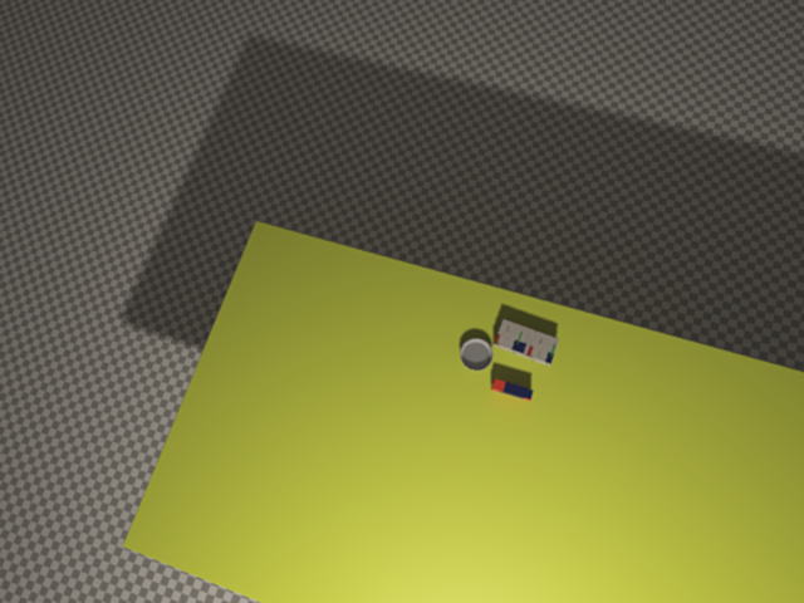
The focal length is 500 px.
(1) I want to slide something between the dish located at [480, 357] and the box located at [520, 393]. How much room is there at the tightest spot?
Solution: 2.9 cm
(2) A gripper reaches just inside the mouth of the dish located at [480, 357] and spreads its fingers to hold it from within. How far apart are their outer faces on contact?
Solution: 6.6 cm
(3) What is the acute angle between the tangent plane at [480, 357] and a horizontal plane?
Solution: 1°
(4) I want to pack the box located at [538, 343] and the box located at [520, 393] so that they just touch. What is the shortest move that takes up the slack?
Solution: 6.2 cm
